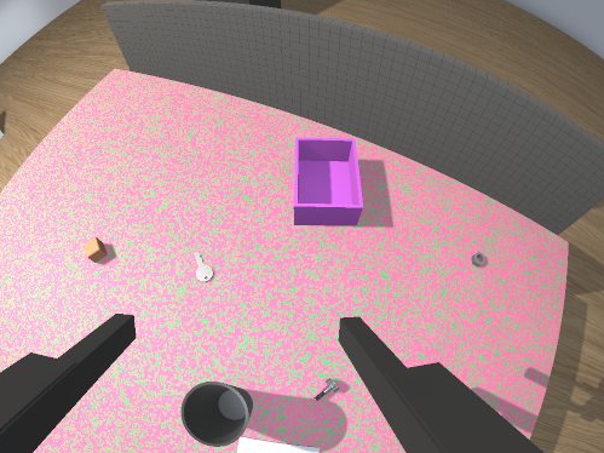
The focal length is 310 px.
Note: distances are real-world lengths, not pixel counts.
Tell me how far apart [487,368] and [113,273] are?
57.1 centimetres

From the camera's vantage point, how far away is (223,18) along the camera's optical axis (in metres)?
0.48

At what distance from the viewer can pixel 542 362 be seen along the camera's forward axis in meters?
0.36

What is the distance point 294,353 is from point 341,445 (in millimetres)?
137

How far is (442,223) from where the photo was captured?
1.515 ft

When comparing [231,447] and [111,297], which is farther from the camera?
[111,297]

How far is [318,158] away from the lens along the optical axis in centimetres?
50.1

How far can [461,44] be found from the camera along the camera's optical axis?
192.4 centimetres

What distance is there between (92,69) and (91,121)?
192.0 centimetres

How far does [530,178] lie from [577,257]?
4.094 ft

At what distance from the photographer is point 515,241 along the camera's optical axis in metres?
0.45

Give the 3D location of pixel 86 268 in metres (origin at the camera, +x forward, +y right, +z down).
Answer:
(0.418, -0.344, 0.070)

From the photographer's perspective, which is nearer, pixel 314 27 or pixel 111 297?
pixel 111 297

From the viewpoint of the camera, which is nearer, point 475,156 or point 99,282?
point 99,282

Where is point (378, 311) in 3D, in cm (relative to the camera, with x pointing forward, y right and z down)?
(40.2, 10.3, 11.3)

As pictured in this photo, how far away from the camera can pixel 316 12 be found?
2047 mm

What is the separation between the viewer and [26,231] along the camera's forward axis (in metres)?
0.44

